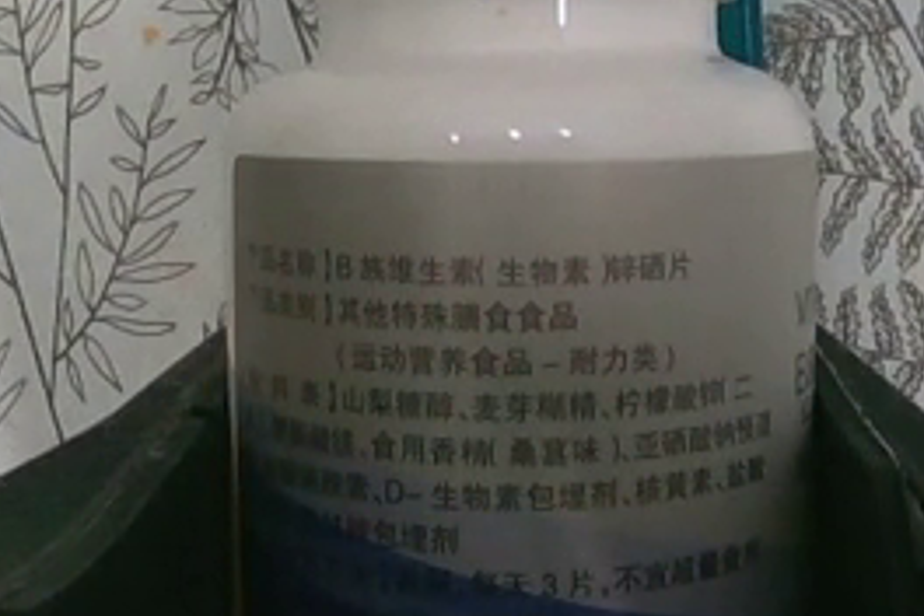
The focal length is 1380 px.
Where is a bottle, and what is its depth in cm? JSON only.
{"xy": [526, 218], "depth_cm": 9.6}
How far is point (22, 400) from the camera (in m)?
0.178
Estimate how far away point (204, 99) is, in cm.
17.4
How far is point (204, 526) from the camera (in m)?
0.108
